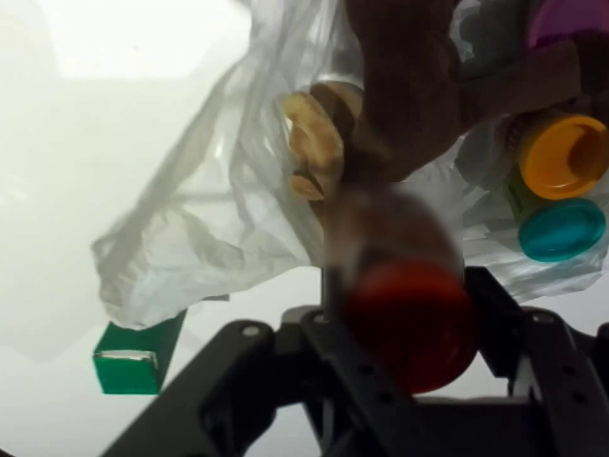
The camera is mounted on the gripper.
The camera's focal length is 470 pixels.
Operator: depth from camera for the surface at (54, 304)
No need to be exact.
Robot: 39 centimetres
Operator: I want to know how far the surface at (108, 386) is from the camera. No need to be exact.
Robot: 27 centimetres
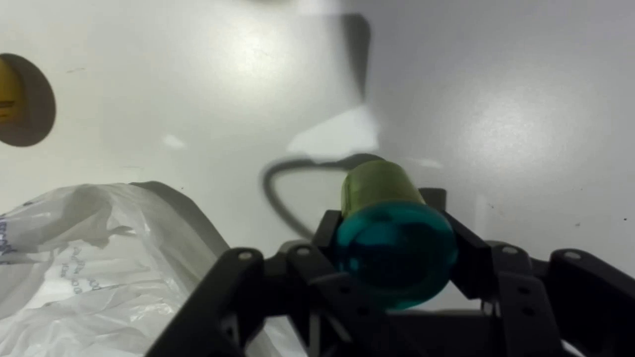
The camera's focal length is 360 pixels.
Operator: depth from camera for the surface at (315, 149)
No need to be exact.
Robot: 20 centimetres
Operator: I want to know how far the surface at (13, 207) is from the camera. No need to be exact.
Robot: 23 centimetres
